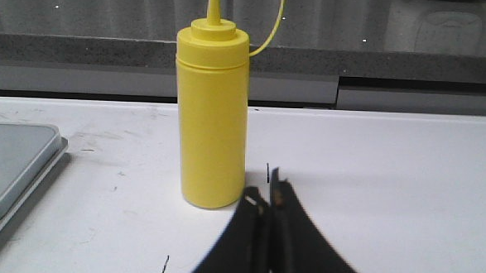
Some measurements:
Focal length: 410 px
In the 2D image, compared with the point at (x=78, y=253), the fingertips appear higher.
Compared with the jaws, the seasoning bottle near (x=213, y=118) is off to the left.
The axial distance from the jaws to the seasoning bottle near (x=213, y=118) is 8.8 inches.
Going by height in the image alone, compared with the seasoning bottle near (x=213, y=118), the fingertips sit lower.
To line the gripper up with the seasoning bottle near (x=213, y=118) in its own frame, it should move 1.8 inches to the left and 2.5 inches down.
